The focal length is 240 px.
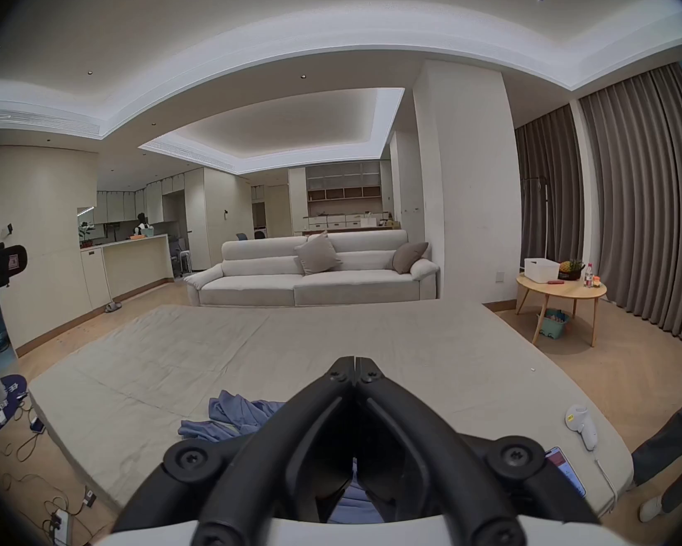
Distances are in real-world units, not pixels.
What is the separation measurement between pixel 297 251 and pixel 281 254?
9.76 inches

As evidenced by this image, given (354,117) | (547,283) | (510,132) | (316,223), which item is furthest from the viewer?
(316,223)

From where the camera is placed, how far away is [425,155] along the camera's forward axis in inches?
78.62

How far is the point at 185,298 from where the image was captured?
3014mm

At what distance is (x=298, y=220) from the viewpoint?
6059 millimetres

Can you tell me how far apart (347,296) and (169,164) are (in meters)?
4.477

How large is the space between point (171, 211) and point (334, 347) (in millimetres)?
6169

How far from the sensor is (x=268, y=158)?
534.4 cm

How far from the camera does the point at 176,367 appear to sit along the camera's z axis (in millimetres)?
676

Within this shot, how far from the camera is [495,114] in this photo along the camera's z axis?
1.477 metres

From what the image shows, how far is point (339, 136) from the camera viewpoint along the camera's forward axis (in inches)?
169.20

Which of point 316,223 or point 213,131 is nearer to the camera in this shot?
point 213,131

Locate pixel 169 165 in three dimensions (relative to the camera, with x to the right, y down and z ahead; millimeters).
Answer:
(-3480, -2096, 3608)

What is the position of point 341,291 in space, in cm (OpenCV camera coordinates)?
(0.1, 16.7, 213.1)

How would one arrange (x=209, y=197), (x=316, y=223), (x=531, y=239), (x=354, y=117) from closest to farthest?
(x=531, y=239), (x=354, y=117), (x=209, y=197), (x=316, y=223)

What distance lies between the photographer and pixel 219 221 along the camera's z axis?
5196 mm

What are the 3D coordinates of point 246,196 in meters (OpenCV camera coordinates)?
(-2.829, -2.256, 6.436)

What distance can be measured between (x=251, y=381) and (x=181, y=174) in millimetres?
5747

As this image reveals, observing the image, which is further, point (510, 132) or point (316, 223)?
point (316, 223)

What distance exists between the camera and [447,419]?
17.49 inches

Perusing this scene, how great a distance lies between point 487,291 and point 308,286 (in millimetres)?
1660

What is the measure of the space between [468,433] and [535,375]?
0.305m
